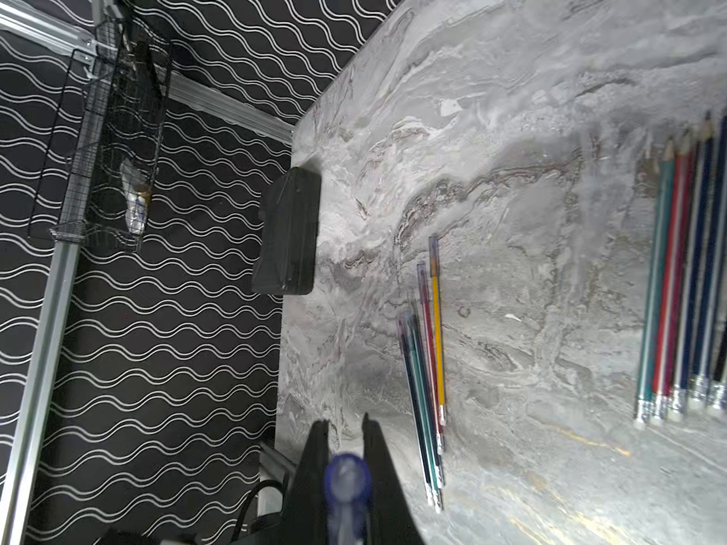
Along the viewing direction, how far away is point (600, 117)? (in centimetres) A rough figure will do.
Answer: 25cm
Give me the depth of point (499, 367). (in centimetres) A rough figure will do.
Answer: 29cm
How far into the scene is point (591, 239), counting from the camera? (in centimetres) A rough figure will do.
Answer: 25cm
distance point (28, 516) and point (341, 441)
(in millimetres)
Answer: 495mm
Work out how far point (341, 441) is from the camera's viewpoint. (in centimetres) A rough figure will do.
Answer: 47cm
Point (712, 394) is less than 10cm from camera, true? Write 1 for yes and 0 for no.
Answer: 0
